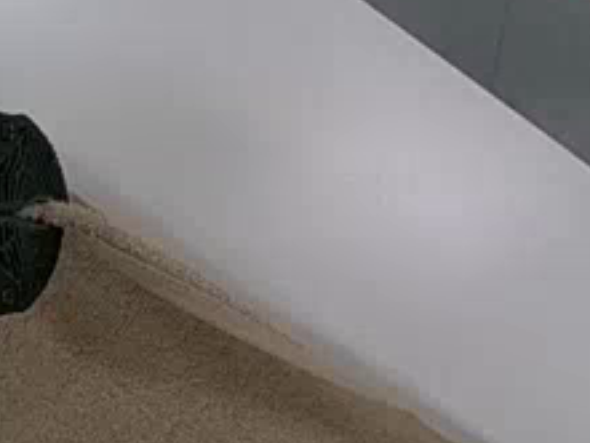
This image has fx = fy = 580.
Prompt: How far back from the lens is the point at 444,289?
A) 12 cm
B) 25 cm
C) 35 cm
D) 17 cm
Response: C

Prompt: Of the point at 529,337 and the point at 44,22, which one is farther from the camera?
A) the point at 44,22
B) the point at 529,337
Response: B

Prompt: What's the distance between the point at 431,270 and the point at 222,334?
A) 14 cm
B) 10 cm
C) 7 cm
Response: A

Prompt: depth of the point at 537,412
A) 149 cm
B) 298 cm
C) 37 cm
D) 74 cm
Response: C

